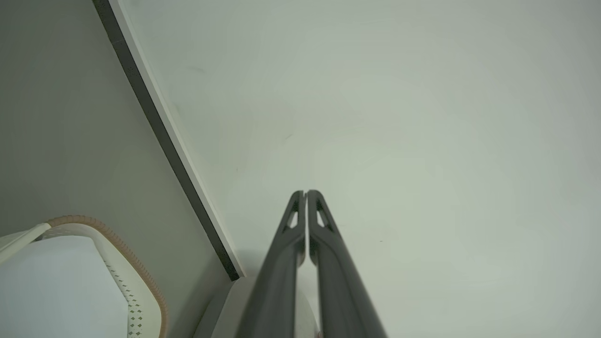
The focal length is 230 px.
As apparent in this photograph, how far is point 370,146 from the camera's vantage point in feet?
1.984

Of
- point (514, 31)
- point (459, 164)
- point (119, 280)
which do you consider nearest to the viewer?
point (119, 280)

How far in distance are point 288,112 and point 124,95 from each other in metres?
0.411

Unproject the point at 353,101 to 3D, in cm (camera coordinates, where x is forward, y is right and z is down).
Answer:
(55.5, 12.7, -18.8)

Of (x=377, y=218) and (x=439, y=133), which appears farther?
(x=377, y=218)

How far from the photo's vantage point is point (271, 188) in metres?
0.696

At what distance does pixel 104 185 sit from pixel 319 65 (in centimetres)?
54.5

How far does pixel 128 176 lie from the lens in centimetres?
54.0

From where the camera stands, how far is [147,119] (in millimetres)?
618

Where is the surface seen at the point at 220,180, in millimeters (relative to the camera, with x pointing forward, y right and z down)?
(701, -247, 4)

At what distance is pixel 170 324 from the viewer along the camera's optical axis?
59.7 cm

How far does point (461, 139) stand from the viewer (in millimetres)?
571

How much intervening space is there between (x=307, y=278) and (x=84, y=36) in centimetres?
92.6

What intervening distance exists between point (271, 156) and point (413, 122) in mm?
378

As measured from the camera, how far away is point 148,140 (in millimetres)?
613

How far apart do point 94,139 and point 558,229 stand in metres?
1.268

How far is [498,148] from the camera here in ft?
1.873

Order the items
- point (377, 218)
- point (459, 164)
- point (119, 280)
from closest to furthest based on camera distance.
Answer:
point (119, 280), point (459, 164), point (377, 218)

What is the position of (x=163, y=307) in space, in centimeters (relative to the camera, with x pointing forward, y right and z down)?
(41.6, -25.7, 23.9)

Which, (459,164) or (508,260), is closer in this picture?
(459,164)

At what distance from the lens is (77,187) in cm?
42.8

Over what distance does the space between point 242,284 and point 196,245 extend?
20.0 cm

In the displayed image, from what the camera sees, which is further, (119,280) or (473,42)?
(473,42)
